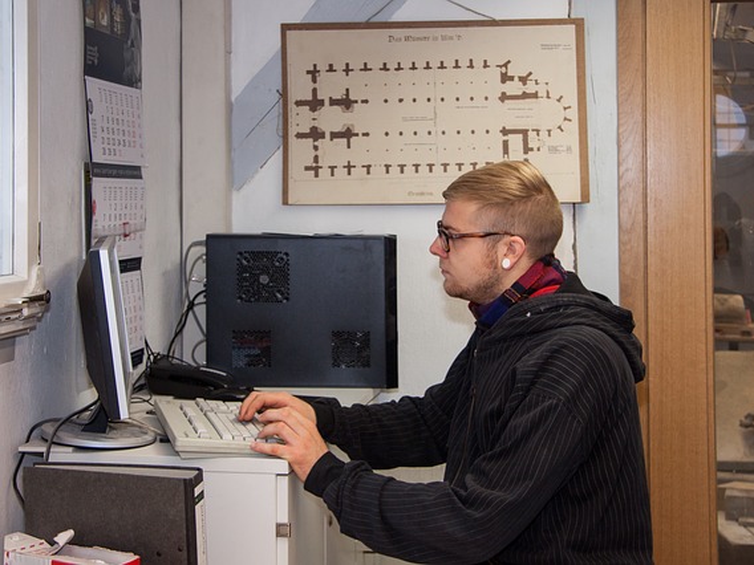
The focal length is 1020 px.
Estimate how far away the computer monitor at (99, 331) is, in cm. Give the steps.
Endpoints: (101, 238), (144, 446)
Physical span ≈ 34.6 cm
Span in pixels = √((144 - 101)² + (446 - 238)²) = 212 px
Depth = focal length × physical span / span in pixels = 1020 × 34.6 / 212 = 166.5 cm
